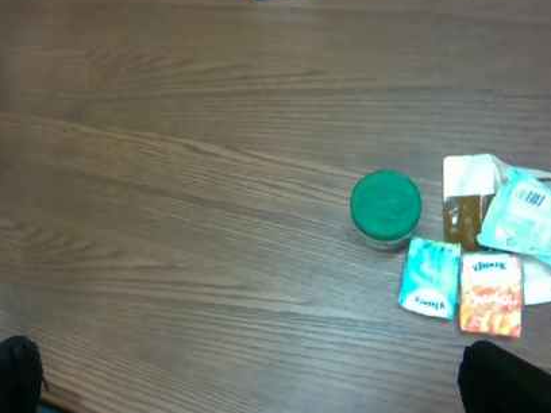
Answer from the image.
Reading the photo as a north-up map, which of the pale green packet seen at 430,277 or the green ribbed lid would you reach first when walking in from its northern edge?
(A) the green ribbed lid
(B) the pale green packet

(A)

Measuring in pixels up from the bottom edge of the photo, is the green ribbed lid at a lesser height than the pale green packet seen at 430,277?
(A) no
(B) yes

(A)

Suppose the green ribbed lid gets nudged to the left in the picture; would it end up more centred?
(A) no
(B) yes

(B)

